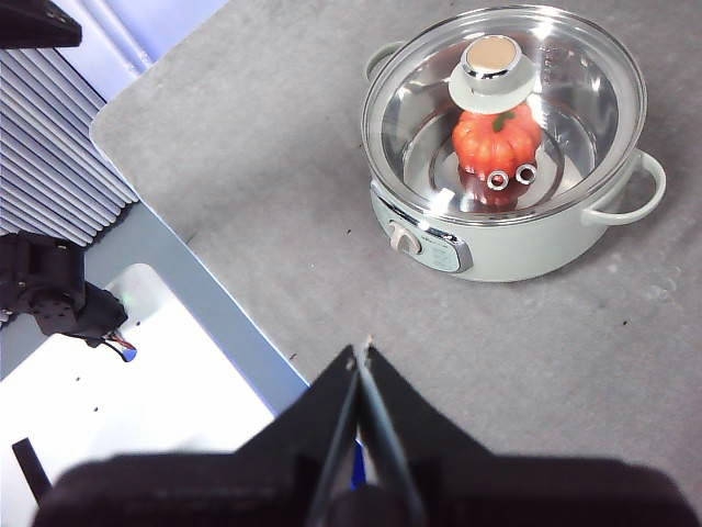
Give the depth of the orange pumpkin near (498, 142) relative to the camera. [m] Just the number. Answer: 0.463
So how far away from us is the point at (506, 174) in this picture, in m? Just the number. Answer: 0.477
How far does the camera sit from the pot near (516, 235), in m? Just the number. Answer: 0.402
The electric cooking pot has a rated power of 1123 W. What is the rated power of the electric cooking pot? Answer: 1123 W
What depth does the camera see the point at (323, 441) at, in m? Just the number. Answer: 0.082
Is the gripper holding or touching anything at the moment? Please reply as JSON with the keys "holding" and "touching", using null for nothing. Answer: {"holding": null, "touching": null}
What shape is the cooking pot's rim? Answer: The rim is round.
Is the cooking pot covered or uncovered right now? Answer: It is covered, with its lid resting on top.
